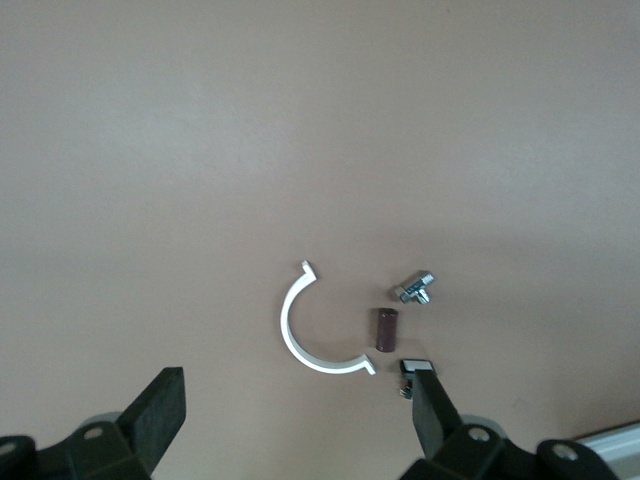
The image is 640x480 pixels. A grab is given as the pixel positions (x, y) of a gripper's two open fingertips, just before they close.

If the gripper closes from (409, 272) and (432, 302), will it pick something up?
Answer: Yes

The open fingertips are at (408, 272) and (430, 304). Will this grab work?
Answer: Yes

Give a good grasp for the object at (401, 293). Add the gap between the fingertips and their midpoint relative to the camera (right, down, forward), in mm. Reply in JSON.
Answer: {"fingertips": [[406, 274], [427, 305]], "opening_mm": 59, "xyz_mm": [142, 69, 583]}

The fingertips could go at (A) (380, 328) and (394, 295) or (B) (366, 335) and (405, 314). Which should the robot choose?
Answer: B

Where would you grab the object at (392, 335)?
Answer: [[369, 328], [400, 329]]

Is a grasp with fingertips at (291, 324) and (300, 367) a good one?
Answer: No

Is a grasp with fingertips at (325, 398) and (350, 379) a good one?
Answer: No

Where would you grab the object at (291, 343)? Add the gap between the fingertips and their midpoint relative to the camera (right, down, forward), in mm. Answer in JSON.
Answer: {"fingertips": [[285, 349], [302, 338]], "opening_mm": 32, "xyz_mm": [-44, 153, 594]}

